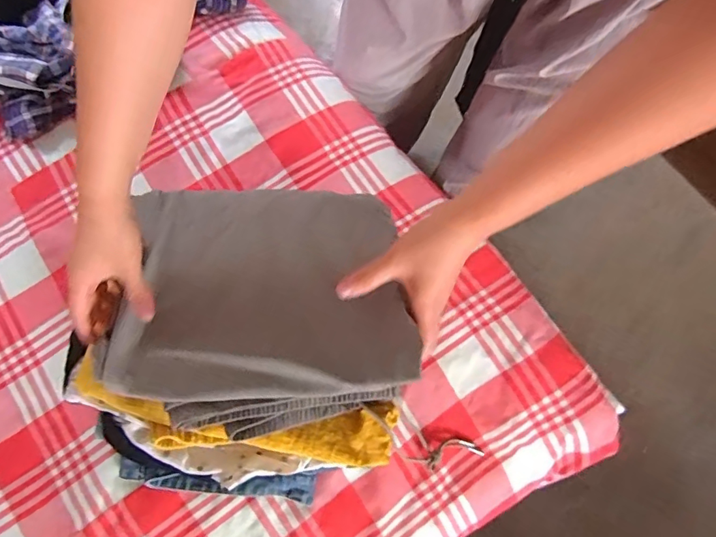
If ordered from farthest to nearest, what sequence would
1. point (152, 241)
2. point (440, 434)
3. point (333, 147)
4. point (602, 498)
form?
point (602, 498) → point (333, 147) → point (440, 434) → point (152, 241)

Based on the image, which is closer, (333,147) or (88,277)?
(88,277)

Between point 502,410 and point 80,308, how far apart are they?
0.488 m

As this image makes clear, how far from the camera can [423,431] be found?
0.572 meters

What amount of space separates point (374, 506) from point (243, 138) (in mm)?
496

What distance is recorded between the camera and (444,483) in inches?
22.82

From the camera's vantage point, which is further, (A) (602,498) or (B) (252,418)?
(A) (602,498)

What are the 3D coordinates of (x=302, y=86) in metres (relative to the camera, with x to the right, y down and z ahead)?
(-0.083, -0.259, 0.689)

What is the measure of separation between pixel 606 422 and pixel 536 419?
96mm

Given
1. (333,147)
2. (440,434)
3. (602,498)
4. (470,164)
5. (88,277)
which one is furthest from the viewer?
(602,498)

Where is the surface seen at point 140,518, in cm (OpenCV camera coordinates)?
(-23.9, 27.5, 48.9)

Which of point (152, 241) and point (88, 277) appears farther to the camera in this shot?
point (152, 241)

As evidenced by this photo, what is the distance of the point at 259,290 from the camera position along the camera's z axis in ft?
1.513

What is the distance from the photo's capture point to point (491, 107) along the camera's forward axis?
2.181 ft

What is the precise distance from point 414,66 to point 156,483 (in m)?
0.636

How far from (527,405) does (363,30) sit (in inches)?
20.79

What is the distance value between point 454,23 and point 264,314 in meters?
0.437

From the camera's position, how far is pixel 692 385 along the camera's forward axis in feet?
4.107

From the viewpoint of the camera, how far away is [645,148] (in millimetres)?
348

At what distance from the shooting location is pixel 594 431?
626mm

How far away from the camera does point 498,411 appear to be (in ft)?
1.970

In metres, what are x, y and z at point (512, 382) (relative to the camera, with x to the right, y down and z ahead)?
(0.182, 0.138, 0.605)

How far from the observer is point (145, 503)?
49.4 cm
